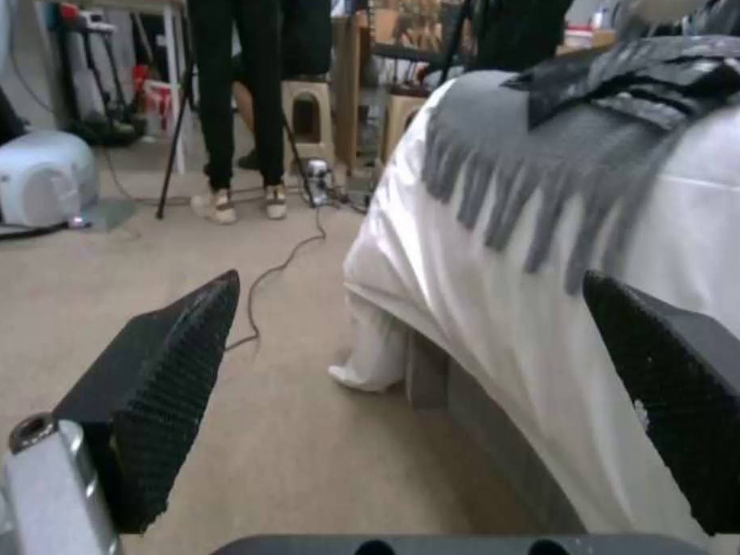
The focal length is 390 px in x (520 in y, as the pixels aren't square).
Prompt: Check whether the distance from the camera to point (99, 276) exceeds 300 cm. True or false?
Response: False.

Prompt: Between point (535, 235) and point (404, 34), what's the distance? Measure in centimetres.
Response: About 182.6 cm.

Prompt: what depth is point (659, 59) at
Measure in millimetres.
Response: About 346 mm.

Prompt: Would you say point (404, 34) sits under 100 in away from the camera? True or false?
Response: True.

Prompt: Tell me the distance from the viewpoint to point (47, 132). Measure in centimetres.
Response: About 171.5 cm.

